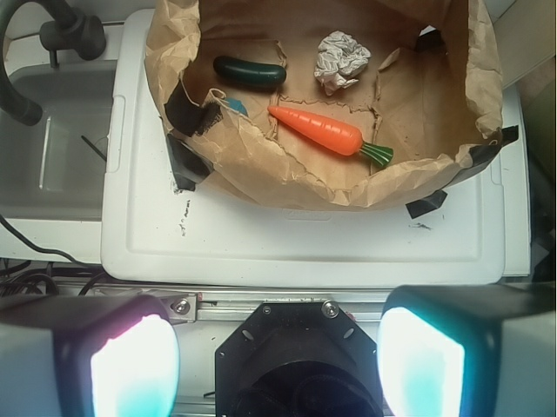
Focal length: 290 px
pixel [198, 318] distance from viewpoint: 27.5 centimeters
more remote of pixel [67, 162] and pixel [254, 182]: Pixel [67, 162]
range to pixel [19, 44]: 32.5 centimeters
